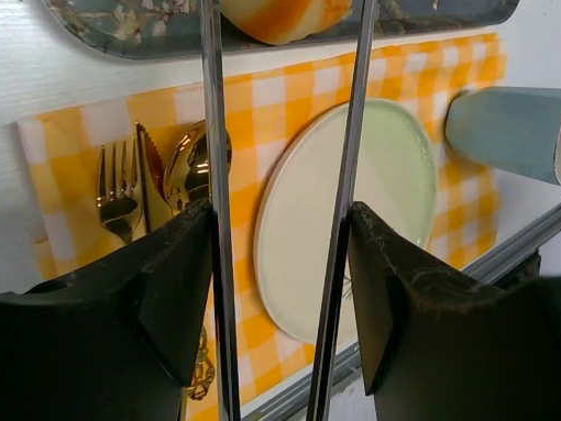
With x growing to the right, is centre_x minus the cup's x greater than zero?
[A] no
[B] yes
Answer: A
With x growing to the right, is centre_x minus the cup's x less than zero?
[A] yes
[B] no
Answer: A
